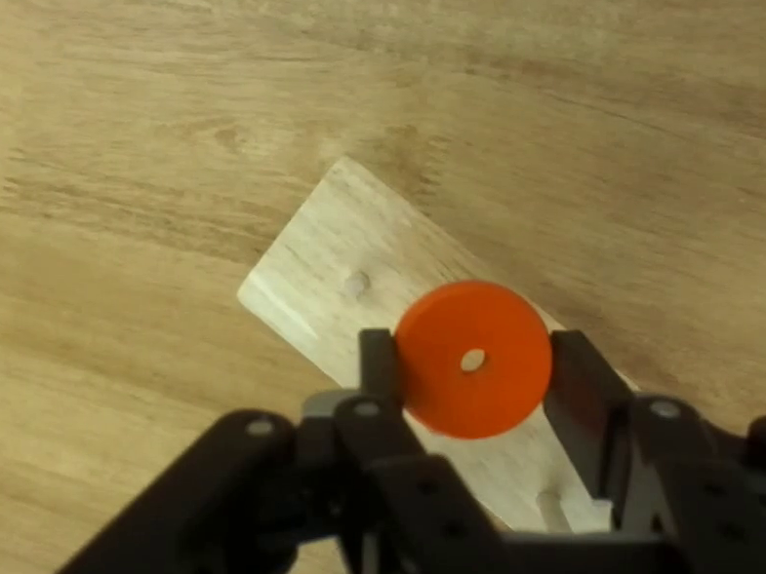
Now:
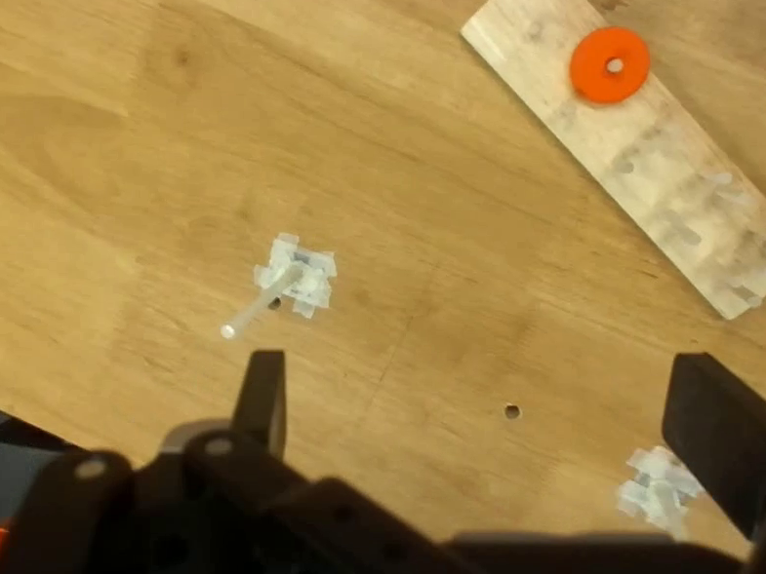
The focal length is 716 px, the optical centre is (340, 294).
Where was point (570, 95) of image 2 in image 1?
hidden
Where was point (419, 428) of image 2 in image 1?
out of view
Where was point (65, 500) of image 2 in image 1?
on the gripper
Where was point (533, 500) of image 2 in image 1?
out of view
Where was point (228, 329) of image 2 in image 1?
out of view
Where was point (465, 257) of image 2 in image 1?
out of view
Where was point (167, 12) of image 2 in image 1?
out of view
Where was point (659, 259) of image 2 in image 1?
out of view
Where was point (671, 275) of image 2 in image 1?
out of view
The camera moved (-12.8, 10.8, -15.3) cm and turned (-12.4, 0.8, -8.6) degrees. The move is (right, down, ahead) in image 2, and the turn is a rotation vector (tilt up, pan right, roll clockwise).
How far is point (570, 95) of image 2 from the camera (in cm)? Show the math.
Same point in image 1: hidden, so can't triangulate
Depth ≈ 37.2 cm
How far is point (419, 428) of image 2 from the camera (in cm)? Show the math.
Same point in image 1: out of view, so can't triangulate
Depth ≈ 44.4 cm
